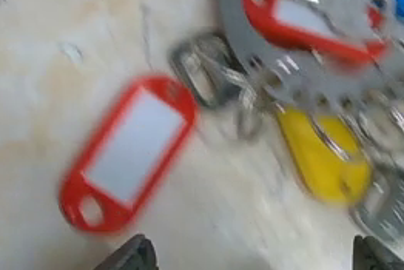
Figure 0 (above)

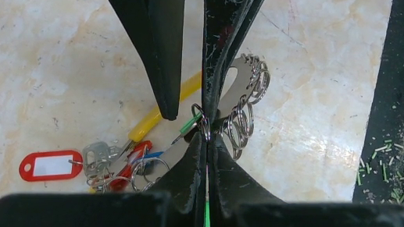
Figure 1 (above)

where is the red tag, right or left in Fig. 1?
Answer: left
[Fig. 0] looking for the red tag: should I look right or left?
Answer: left
